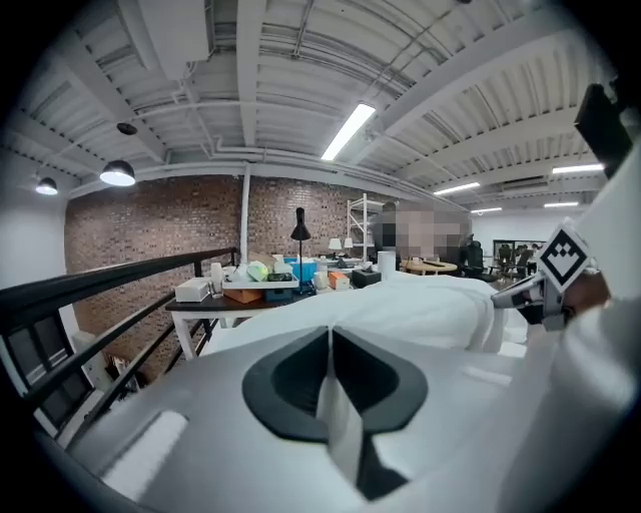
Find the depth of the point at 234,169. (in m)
2.410 meters, roughly.

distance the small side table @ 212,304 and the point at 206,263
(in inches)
It comes to 91.7 inches.

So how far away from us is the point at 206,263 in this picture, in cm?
About 235.5 centimeters from the camera.

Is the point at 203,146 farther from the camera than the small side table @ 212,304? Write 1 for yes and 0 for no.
1

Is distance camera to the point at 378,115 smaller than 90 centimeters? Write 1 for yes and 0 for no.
0

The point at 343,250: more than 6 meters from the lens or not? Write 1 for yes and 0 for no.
0

